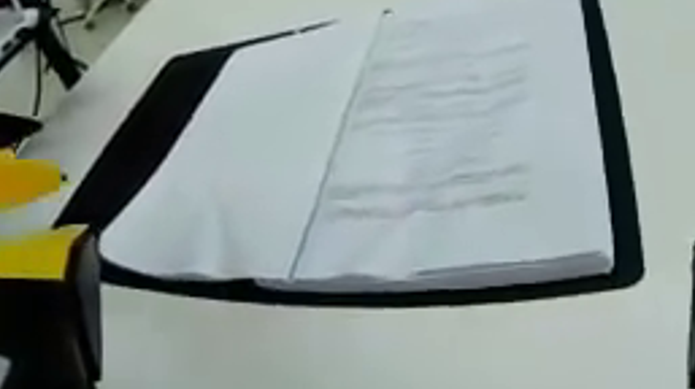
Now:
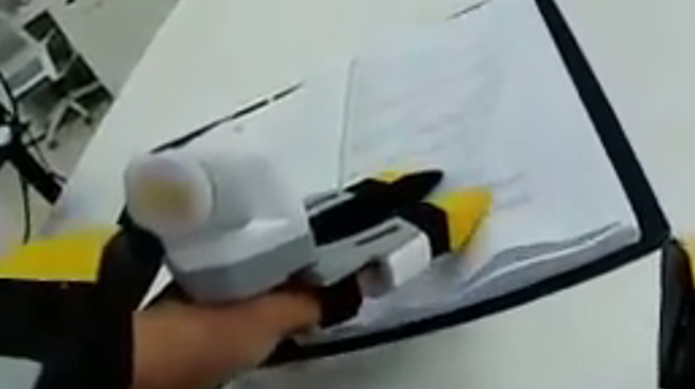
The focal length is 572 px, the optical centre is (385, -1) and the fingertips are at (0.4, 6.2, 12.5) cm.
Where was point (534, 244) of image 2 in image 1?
[508, 245]
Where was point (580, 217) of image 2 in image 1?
[560, 229]
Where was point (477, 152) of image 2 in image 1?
[480, 134]
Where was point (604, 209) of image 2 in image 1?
[585, 228]
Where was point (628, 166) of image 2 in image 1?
[621, 188]
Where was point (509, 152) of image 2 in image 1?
[512, 142]
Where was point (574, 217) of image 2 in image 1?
[554, 228]
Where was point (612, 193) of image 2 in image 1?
[598, 213]
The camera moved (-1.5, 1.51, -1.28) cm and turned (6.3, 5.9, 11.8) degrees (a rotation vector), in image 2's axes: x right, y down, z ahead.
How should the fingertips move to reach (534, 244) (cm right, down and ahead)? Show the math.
Match in image 1: (508, 245)
Lens distortion: too large to triangulate
Depth ≈ 27.9 cm
Right of the camera ≈ 8.0 cm
Down from the camera ≈ 13.1 cm
From the fingertips = (right, down, depth) - fingertips = (8.0, 13.1, 27.9) - (0.4, 6.2, 12.5) = (7.6, 6.9, 15.4) cm
Would closing now pinch that exact spot? no
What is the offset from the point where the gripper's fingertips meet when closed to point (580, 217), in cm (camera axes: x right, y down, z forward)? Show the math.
Match in image 1: (560, 229)
Lens distortion: too large to triangulate
Depth ≈ 27.9 cm
Right of the camera ≈ 10.5 cm
Down from the camera ≈ 11.7 cm
From the fingertips = (right, down, depth) - fingertips = (10.5, 11.7, 27.9) - (0.4, 6.2, 12.5) = (10.1, 5.5, 15.4) cm
Would closing now pinch that exact spot? no
